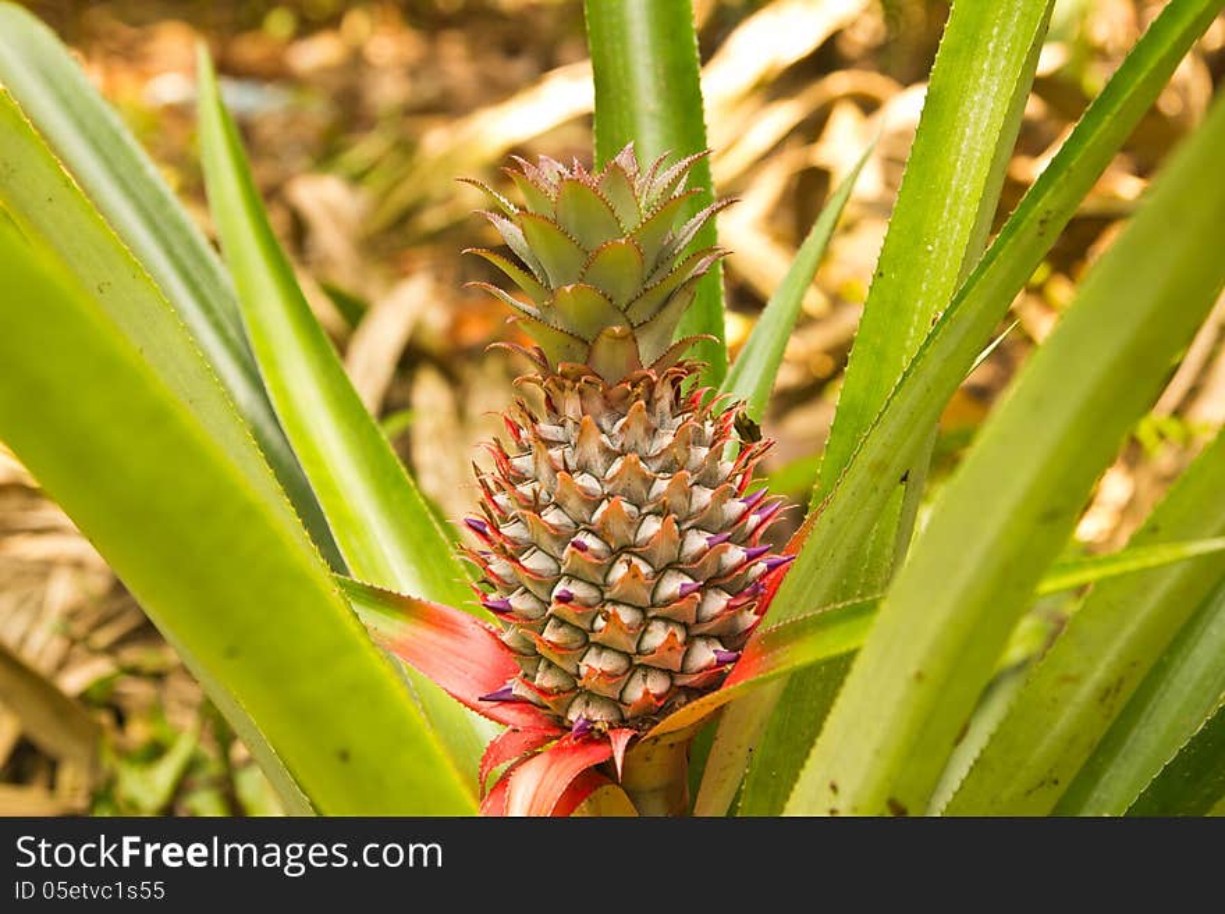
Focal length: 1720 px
### In terms of depth, which comes first from the camera: the unripe pineapple seen at 617,461 or the leaf blade seen at 787,306?
The unripe pineapple.

### In terms of depth, which comes first from the camera: the long pointed leaf seen at 333,419 or the pineapple crown seen at 603,258?
The pineapple crown.

### How far from the camera would you say point 991,131 is? Round it.
Approximately 56 cm.

### What's the as-the-crow-flies distance from the pineapple crown seen at 603,258 to the long pointed leaf seen at 333,419? Round it.
Approximately 16 cm.

### Tell me the distance between the camera and point 11,141. Round it.
Approximately 50 cm.

### Distance between the unripe pineapple seen at 617,461 and the leaf blade seen at 787,306 please
Round it.
Approximately 15 cm.

### I want to know how far point 614,776 is from point 11,141. Round it.
Approximately 27 cm.

